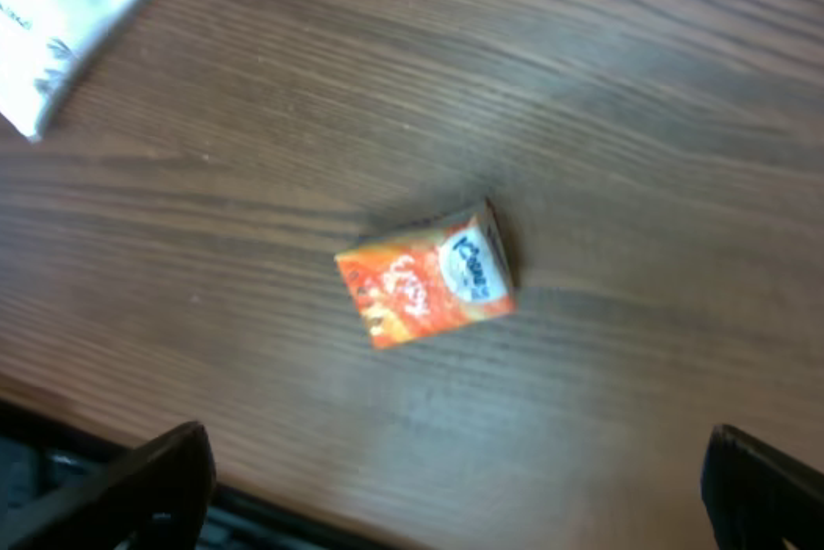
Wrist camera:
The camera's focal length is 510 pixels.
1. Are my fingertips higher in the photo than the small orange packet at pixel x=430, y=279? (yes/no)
No.
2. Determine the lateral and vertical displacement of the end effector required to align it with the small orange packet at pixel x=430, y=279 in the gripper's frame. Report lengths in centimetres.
To line the gripper up with the small orange packet at pixel x=430, y=279 in its own frame, it should move 1.2 centimetres left and 3.1 centimetres down.
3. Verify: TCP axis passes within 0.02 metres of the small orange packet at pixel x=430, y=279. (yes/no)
No
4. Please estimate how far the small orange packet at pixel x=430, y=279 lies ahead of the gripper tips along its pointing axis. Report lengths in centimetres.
The along-axis distance from the fingertips to the small orange packet at pixel x=430, y=279 works out to 13.6 centimetres.
